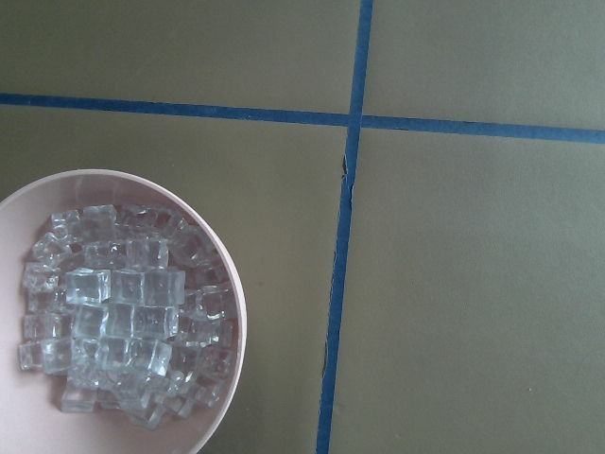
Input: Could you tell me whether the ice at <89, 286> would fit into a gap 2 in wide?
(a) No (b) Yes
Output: (b) Yes
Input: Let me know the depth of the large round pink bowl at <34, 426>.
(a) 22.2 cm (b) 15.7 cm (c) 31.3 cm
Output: (c) 31.3 cm
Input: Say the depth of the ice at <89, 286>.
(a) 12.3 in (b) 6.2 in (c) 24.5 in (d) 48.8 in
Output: (a) 12.3 in
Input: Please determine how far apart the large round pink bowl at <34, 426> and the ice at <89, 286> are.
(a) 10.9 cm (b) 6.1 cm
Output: (a) 10.9 cm
